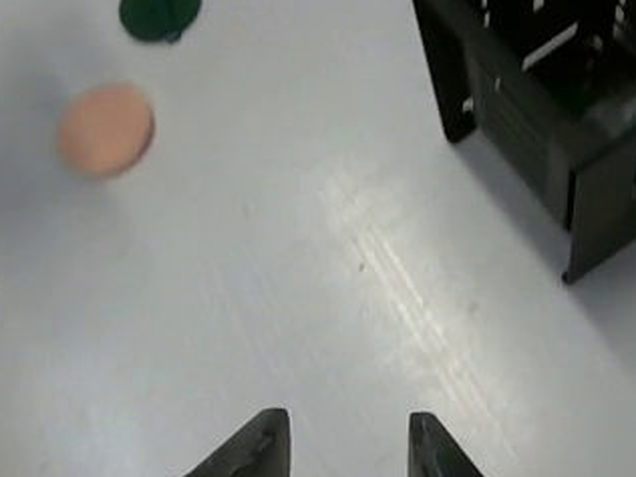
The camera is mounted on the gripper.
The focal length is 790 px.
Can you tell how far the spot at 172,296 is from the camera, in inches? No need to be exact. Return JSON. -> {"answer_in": 17}
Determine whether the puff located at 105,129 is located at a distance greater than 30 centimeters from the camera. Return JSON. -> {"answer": true}
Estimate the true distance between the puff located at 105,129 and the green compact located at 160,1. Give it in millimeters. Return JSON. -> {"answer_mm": 90}
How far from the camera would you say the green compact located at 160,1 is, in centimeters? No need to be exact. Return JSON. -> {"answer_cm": 52}
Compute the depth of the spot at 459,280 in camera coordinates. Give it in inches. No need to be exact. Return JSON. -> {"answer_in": 16}
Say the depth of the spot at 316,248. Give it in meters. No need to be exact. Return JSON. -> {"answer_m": 0.43}
